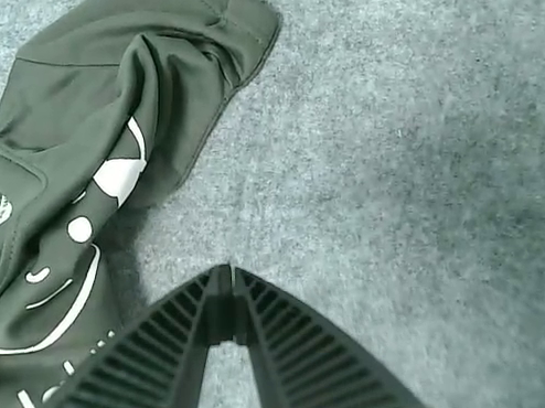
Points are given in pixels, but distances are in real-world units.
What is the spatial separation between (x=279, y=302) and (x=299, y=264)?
134 mm

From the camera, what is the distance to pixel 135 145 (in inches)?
8.71

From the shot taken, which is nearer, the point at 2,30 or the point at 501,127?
the point at 501,127

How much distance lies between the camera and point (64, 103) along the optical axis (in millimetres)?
263

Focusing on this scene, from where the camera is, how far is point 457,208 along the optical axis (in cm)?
24.1

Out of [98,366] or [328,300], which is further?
[328,300]

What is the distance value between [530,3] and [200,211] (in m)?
0.191

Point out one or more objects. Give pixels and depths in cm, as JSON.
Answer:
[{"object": "dark green shirt", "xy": [76, 150], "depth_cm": 22.6}]

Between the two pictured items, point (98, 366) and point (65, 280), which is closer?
point (98, 366)

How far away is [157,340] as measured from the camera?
10.1 centimetres

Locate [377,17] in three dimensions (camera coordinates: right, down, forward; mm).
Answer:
(53, -94, 252)

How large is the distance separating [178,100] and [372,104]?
0.097 meters

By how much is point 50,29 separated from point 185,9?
7.6 centimetres

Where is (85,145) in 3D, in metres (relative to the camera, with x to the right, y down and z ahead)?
(-0.084, -0.027, 0.222)

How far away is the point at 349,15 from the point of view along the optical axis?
0.254 m

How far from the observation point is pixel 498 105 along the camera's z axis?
0.242 metres

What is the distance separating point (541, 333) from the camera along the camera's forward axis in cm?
23.3

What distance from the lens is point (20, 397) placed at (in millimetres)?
216
